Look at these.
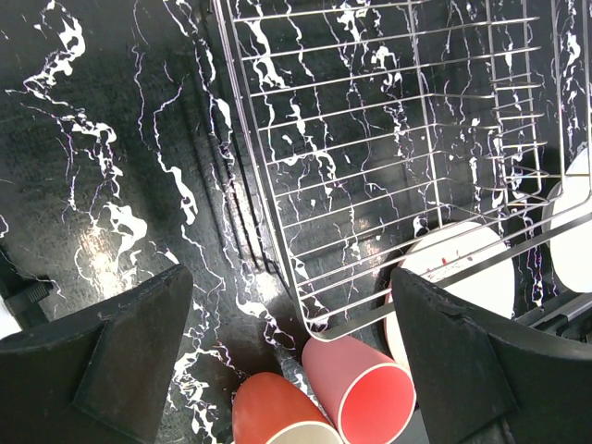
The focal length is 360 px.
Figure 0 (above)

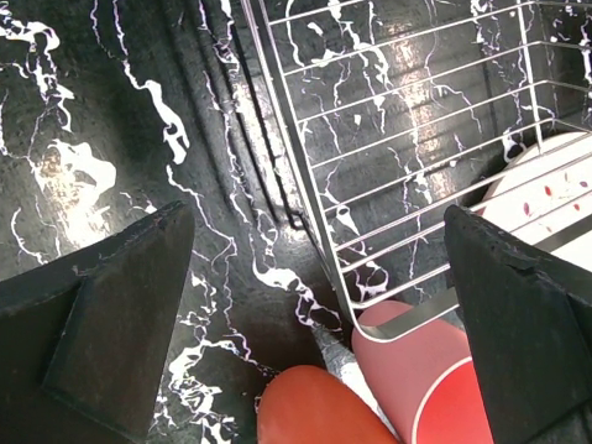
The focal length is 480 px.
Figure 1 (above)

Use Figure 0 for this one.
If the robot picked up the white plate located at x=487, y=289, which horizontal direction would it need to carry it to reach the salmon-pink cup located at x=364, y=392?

Left.

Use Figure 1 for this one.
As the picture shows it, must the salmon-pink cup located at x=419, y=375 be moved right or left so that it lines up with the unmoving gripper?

Left.

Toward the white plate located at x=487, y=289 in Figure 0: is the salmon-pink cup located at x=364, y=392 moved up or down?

Up.

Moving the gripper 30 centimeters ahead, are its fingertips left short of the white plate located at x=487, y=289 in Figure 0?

No.

